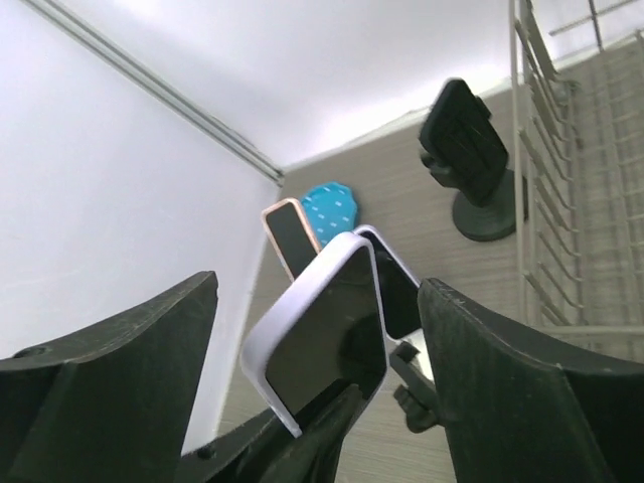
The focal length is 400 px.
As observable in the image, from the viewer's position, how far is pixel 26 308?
1.982ft

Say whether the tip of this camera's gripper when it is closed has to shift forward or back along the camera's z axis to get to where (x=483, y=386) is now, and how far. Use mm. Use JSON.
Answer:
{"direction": "back", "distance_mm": 60}

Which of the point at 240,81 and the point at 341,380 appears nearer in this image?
the point at 341,380

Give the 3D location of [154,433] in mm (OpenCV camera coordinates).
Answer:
(-42, 48, 97)

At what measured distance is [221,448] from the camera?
0.178 m

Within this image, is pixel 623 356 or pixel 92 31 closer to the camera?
pixel 623 356

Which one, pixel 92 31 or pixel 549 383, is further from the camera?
pixel 92 31

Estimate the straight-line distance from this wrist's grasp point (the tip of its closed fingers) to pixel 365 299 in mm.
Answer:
41

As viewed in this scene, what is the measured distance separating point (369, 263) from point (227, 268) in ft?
2.470

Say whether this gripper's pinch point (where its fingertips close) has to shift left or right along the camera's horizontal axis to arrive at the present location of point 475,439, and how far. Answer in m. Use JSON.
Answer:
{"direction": "right", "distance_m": 0.039}

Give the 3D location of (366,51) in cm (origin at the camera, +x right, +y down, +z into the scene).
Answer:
(7.4, -32.1, 66.6)

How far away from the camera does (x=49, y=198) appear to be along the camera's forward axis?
0.648 metres

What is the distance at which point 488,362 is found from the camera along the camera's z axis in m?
0.086

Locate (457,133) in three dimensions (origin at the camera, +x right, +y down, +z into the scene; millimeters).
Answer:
(132, -106, 387)

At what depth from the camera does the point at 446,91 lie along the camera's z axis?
0.369 m

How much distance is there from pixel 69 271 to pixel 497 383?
28.98 inches

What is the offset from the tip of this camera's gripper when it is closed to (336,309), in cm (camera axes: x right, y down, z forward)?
(0.8, 1.0, 1.4)

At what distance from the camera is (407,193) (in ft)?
2.200

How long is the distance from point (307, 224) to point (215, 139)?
0.444 metres

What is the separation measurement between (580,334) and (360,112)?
0.662 metres

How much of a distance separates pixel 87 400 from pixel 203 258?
806 mm

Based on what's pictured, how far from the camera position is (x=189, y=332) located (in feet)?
0.394

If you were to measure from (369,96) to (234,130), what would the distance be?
0.341 m

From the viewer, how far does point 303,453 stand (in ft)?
0.593

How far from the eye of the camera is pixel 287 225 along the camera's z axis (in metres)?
0.605

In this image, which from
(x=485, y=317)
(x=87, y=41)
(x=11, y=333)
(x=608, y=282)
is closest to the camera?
(x=485, y=317)

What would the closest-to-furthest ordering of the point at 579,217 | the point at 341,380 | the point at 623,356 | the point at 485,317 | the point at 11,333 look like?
the point at 485,317
the point at 341,380
the point at 623,356
the point at 579,217
the point at 11,333
